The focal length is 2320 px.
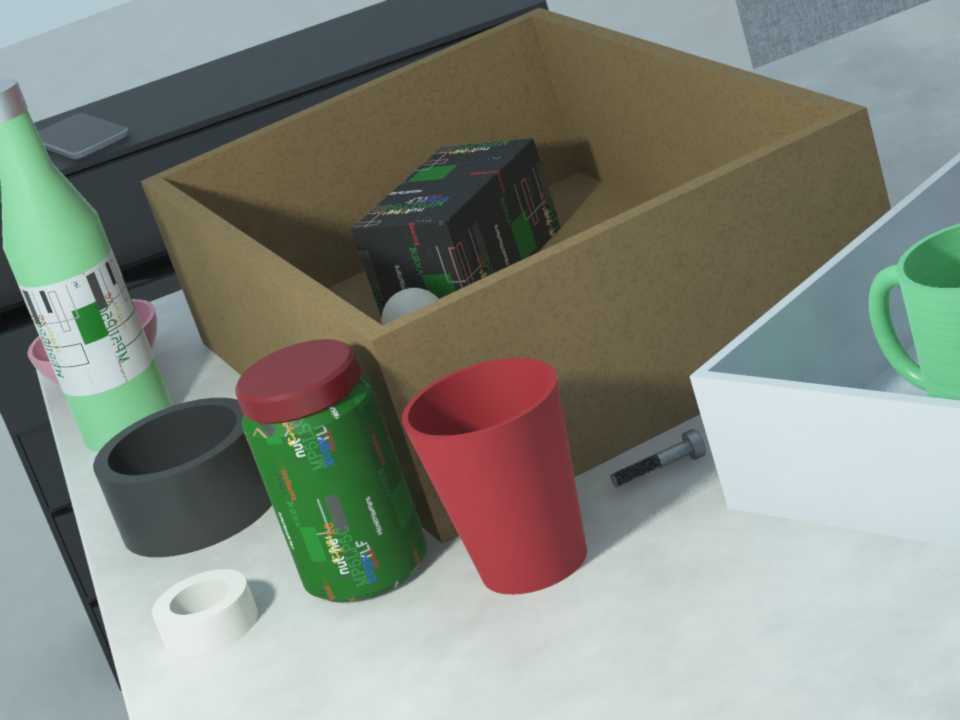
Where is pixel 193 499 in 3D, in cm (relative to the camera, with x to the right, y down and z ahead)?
(-15.6, 7.6, 126.0)

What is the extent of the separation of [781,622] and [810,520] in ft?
0.275

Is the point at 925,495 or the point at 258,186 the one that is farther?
the point at 258,186

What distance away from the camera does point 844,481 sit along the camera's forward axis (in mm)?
1077

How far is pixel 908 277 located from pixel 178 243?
1.800ft

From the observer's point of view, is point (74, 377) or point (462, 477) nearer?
point (462, 477)

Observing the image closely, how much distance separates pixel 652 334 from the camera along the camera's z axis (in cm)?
121.5

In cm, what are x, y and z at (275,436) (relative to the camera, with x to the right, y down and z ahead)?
(-9.9, 3.7, 112.6)

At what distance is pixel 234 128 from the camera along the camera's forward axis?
2443 millimetres

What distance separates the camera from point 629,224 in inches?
46.90

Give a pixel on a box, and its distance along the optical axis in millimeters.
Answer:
(457, 220), 1425 millimeters

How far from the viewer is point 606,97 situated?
1.514 m

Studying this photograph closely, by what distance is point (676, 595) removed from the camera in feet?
3.554

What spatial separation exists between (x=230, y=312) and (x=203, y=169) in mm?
125

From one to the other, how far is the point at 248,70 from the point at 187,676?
149.8cm

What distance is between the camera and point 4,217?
54.44 inches

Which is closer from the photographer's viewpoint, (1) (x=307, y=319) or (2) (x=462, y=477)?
(2) (x=462, y=477)

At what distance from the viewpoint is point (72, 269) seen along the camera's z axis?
138.0cm
